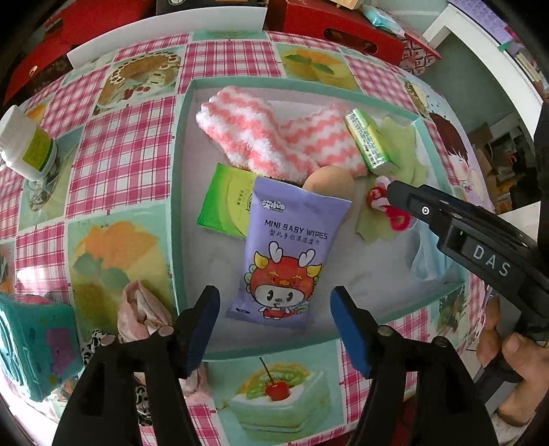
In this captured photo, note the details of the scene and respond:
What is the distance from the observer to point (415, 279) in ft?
0.606

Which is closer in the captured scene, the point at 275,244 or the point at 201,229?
the point at 275,244

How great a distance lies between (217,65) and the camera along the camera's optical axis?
188mm

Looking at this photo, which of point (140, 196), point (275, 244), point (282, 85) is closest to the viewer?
point (275, 244)

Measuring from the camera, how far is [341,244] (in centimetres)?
17.2

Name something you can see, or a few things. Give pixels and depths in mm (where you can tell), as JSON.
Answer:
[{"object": "pink cloth", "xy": [140, 313], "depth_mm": 117}, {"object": "teal box", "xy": [34, 343]}, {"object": "white bottle", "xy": [26, 144]}, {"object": "purple baby wipes pack", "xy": [284, 254], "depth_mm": 128}, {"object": "teal-rimmed tray", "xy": [178, 192], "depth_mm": 136}]

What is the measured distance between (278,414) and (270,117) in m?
0.242

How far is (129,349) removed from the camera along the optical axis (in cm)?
6.3

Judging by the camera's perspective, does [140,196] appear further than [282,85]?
No

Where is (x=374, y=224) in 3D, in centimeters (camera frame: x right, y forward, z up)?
(9.3, 17.9, 1.0)

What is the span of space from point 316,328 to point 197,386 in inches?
4.14

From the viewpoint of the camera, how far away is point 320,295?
0.162m

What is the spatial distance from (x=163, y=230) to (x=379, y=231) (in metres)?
0.188

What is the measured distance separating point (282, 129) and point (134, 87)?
19.7cm

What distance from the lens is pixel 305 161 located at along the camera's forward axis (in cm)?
14.7

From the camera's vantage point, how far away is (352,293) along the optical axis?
0.168 m

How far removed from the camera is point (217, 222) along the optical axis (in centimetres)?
13.4

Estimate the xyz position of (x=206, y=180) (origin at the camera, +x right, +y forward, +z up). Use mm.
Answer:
(-54, 160, 45)
